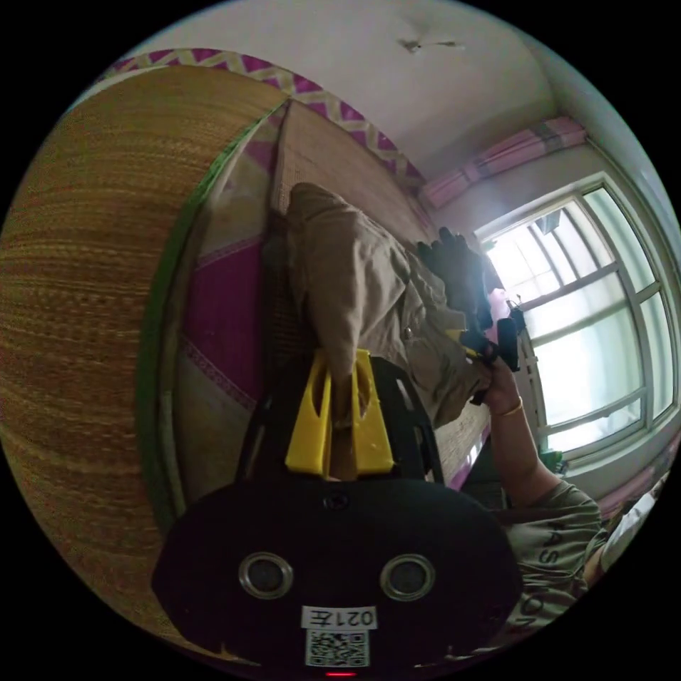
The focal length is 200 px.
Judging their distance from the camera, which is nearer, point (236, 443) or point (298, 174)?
point (236, 443)

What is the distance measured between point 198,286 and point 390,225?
2.009 ft

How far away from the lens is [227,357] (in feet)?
0.557

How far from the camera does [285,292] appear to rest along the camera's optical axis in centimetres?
23.2

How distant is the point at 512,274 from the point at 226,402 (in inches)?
82.12

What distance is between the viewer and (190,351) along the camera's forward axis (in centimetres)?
14.9

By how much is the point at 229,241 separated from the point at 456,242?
2.285 feet

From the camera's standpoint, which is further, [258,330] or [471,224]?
[471,224]

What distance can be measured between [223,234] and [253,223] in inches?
1.92

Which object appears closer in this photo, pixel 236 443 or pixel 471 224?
pixel 236 443

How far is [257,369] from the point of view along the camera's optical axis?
7.36 inches

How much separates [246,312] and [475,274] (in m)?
0.674

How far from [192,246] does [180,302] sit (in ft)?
0.227

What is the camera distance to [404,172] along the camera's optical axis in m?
1.453

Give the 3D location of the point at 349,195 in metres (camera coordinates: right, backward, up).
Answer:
(0.023, -0.465, 0.396)

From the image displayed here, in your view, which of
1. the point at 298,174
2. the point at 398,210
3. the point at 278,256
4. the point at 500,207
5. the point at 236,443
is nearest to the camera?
the point at 236,443

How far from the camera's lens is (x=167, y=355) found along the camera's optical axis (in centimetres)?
13.3

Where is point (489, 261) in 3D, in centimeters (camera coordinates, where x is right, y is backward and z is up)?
(121.9, -130.5, 66.4)

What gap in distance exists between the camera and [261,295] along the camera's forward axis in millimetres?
212

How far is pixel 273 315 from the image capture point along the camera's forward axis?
0.703 ft

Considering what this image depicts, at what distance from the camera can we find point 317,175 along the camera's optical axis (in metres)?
0.389

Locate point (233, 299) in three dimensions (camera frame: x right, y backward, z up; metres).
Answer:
(-0.111, -0.189, 0.043)

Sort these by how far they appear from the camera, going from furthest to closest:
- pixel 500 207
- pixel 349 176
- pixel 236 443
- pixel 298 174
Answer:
pixel 500 207 → pixel 349 176 → pixel 298 174 → pixel 236 443
